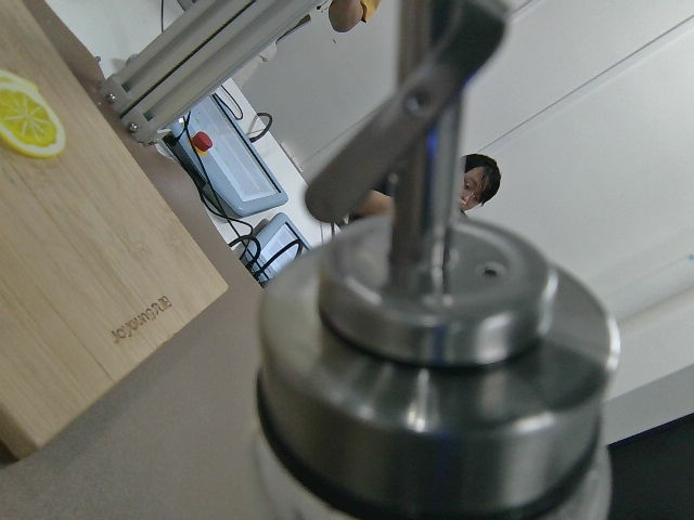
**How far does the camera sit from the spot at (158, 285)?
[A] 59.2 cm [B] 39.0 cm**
[B] 39.0 cm

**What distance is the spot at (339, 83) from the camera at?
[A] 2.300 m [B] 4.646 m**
[A] 2.300 m

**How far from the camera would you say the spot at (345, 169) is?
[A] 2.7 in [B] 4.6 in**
[B] 4.6 in

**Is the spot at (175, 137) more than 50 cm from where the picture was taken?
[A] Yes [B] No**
[A] Yes

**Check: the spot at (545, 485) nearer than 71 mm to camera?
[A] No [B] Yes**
[A] No

